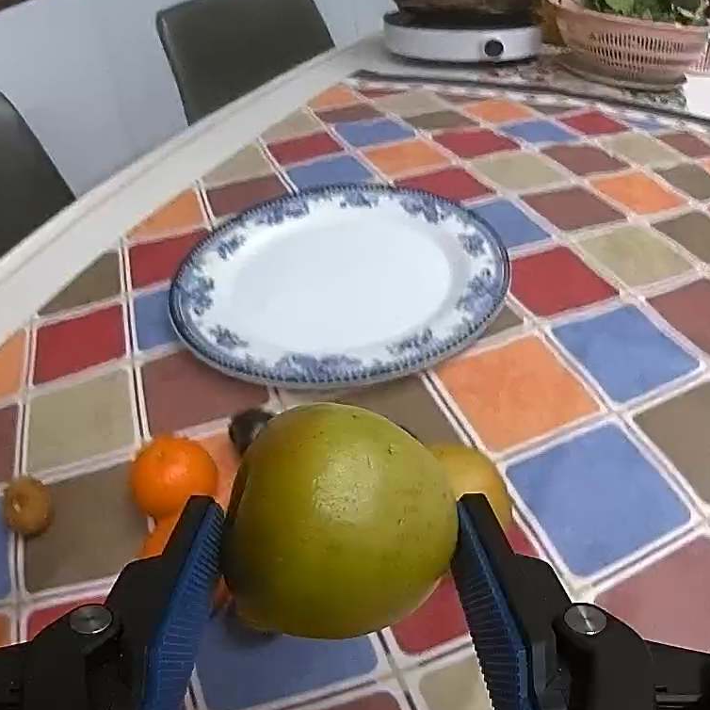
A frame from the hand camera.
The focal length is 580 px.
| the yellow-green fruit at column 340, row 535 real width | 1.7 inches |
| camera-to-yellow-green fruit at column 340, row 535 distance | 3.8 inches |
